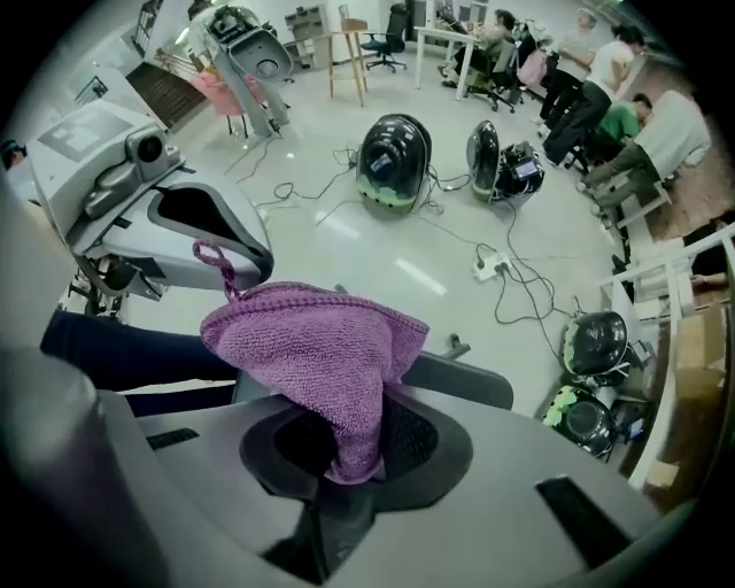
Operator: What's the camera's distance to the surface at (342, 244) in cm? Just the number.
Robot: 83.7
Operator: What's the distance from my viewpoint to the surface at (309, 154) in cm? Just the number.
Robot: 101.6
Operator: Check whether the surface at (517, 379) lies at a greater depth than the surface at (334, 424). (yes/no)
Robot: yes
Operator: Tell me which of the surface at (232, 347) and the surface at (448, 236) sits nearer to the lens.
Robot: surface at (232, 347)
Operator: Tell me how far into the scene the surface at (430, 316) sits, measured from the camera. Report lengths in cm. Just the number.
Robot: 73.5
